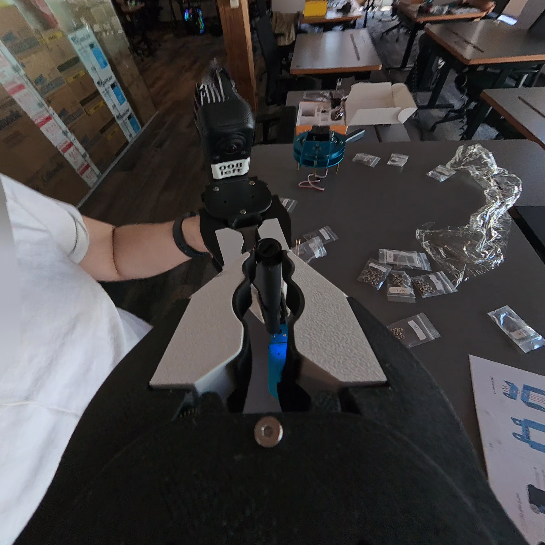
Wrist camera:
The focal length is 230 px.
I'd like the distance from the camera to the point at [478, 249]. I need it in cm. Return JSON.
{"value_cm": 41.1}
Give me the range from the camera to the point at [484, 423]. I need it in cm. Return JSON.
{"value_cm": 27.4}
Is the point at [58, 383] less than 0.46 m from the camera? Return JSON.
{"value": true}
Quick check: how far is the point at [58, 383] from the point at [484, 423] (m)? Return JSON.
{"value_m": 0.473}
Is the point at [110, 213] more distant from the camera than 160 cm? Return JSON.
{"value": true}
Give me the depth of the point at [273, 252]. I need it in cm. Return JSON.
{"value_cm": 14.0}
